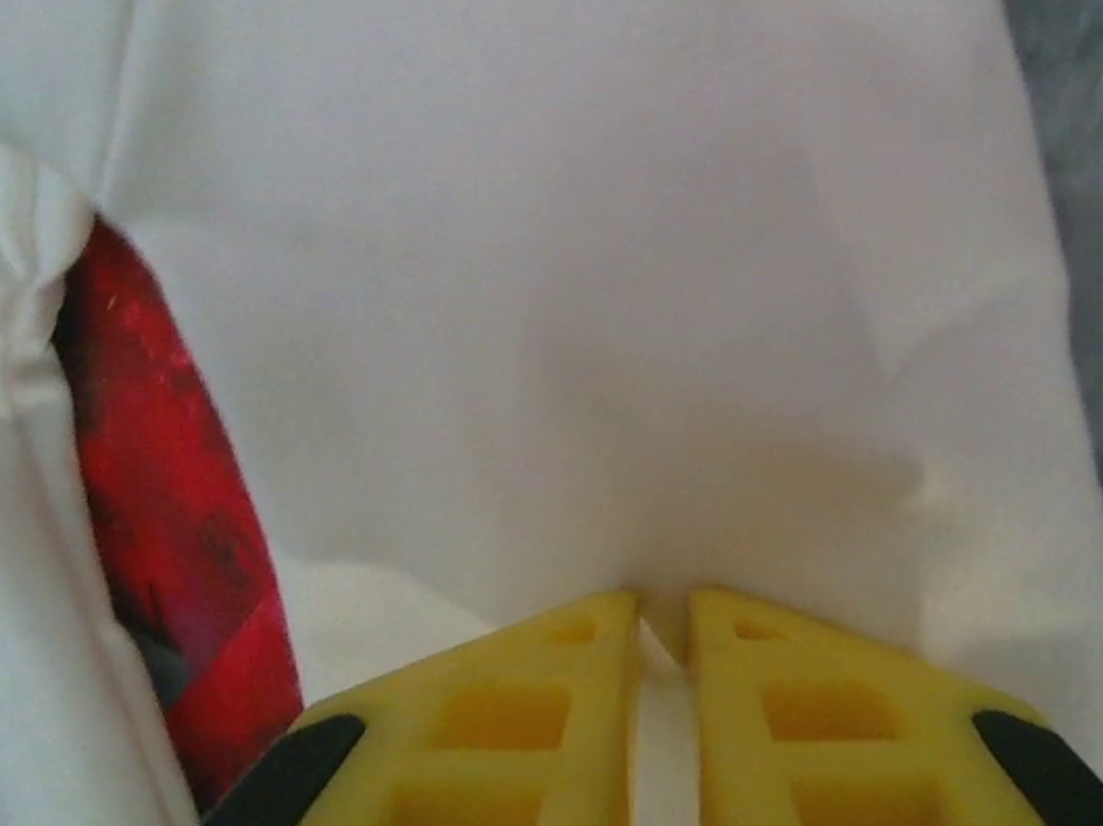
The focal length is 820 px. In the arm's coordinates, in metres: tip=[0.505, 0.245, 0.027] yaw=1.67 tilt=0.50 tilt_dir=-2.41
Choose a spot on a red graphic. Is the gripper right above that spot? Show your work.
Red graphic: pixel (174, 514)
Going straight down, the gripper lands at: (666, 622)
Error right in the image ≈ -0.071 m
Error up in the image ≈ 0.007 m
Image right, in the arm's axes = (cos(yaw), sin(yaw)) = (cos(1.67), sin(1.67)) = (-0.099, 0.995)
Image up, in the arm's axes = (-sin(yaw), cos(yaw)) = (-0.995, -0.099)
Move = error right · image right + error up · image up = -0.071 · (-0.099, 0.995) + 0.007 · (-0.995, -0.099) = (0.000, -0.071) m
Target = tip + move = (0.505, 0.245) + (0.000, -0.071) = (0.505, 0.174) m
Distance to move = √(0.000² + (-0.071)²) = 0.071 m
Lined up (within 0.02 m)? 0.071 ≥ 0.02, so no
